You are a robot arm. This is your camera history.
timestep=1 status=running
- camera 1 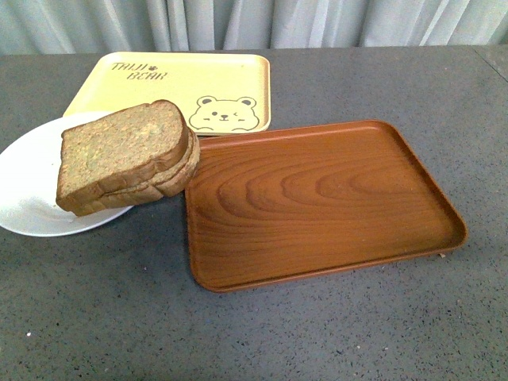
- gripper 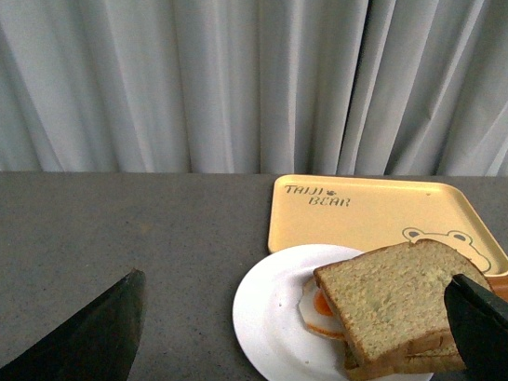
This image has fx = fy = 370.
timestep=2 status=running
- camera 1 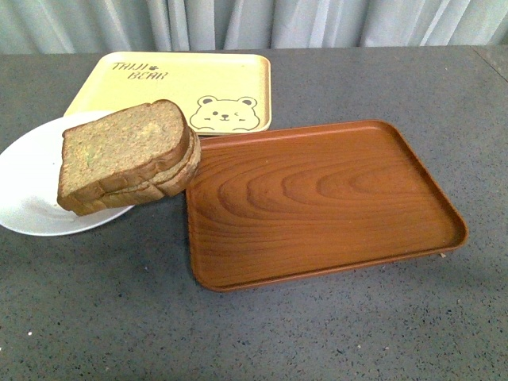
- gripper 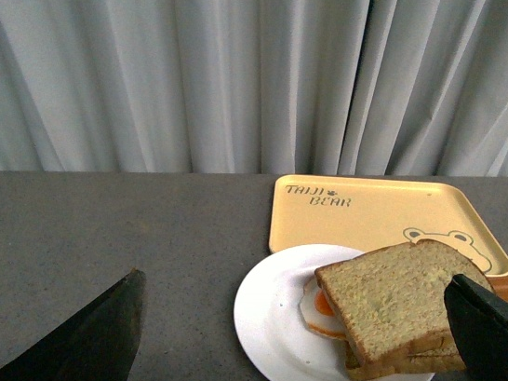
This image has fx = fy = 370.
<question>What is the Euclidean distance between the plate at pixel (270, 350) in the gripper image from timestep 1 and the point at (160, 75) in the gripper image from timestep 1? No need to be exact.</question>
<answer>Straight line: 18 inches.</answer>
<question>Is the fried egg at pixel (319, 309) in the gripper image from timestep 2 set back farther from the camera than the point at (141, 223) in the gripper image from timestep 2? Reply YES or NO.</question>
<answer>NO.</answer>
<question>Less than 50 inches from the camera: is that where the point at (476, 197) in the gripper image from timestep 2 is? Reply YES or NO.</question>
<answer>YES.</answer>
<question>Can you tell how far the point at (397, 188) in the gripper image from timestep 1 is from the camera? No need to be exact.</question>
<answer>I'd say 25 inches.</answer>
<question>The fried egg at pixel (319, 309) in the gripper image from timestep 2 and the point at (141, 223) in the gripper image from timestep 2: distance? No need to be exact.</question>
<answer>roughly 12 inches</answer>
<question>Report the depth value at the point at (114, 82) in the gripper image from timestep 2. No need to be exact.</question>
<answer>Its depth is about 23 inches.</answer>
